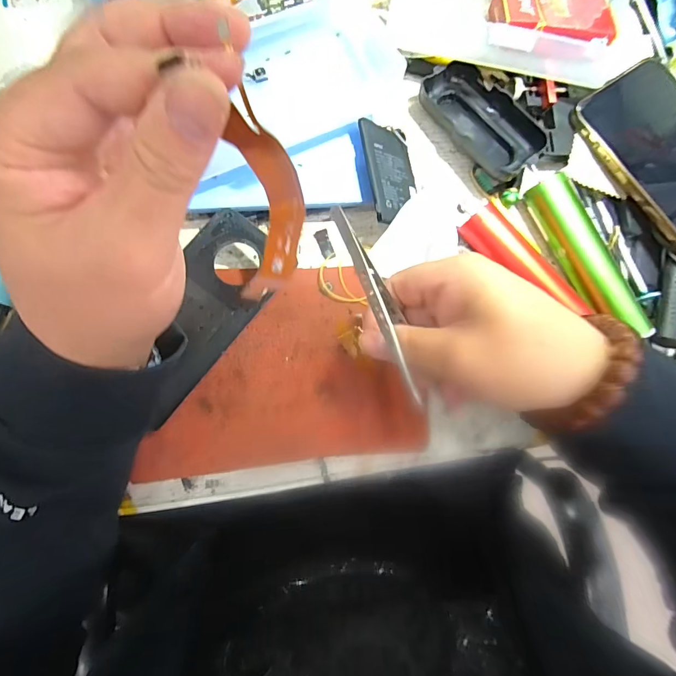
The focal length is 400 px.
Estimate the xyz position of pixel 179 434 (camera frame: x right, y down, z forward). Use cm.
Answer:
(-11.1, 6.6, 27.2)

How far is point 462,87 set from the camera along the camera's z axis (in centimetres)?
35.3

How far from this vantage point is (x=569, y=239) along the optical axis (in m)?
0.341

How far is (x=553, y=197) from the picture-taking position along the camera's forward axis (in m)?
0.341

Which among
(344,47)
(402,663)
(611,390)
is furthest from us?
(344,47)

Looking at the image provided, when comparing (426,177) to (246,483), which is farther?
(426,177)

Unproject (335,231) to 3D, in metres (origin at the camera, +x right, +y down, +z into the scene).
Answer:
(-0.005, -0.090, 0.333)

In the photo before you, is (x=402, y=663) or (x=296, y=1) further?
(x=296, y=1)

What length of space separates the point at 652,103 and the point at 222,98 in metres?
0.409

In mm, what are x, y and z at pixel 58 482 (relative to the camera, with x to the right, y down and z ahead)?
(-134, 68, 182)

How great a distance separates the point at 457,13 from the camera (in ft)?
1.169

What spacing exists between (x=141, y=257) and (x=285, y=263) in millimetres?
59

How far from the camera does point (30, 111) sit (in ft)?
0.349

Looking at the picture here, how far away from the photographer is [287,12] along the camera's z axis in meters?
0.301

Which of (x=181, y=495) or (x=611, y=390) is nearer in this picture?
(x=611, y=390)

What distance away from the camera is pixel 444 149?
36.0 centimetres

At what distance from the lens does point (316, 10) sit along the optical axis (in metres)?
0.309

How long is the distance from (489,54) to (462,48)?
0.079ft

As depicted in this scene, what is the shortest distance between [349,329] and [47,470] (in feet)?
0.640

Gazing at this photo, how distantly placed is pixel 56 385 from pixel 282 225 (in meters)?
0.131

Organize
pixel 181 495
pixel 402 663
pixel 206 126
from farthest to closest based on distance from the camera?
pixel 181 495 > pixel 402 663 > pixel 206 126

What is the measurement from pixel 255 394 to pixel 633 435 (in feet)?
0.711

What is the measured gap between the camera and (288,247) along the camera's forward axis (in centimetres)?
16.6
